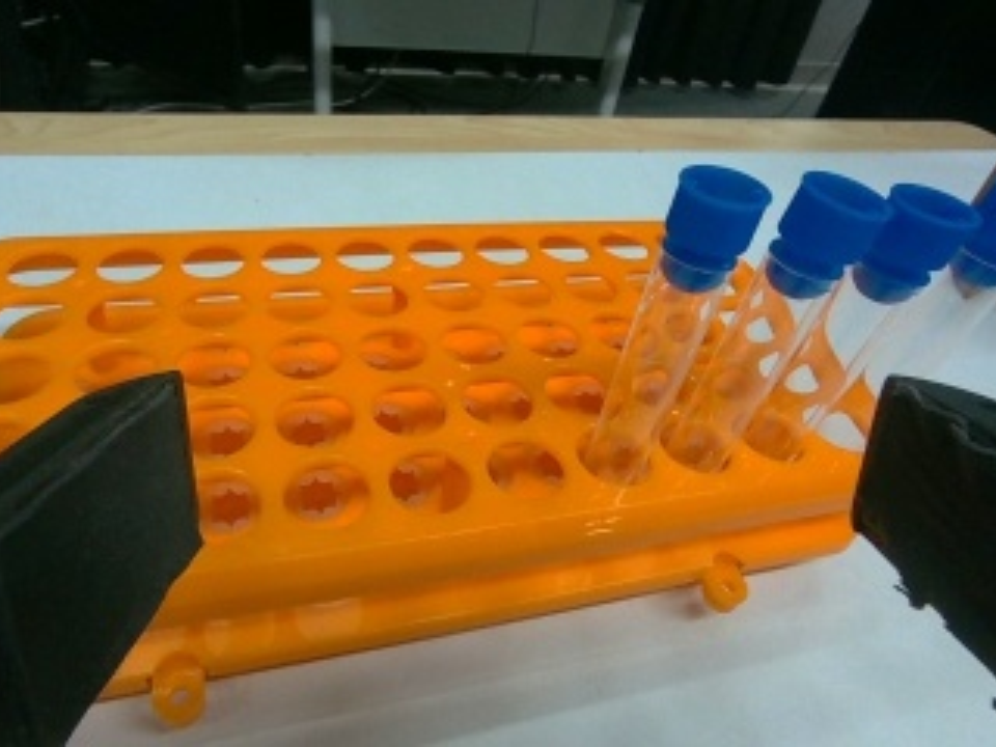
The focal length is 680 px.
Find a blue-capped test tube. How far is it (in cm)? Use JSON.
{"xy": [720, 203], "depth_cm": 11.5}
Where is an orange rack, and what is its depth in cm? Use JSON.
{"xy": [393, 353], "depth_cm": 18.7}
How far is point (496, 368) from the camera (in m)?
0.179
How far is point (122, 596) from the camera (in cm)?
7.0
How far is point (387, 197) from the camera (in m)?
0.333
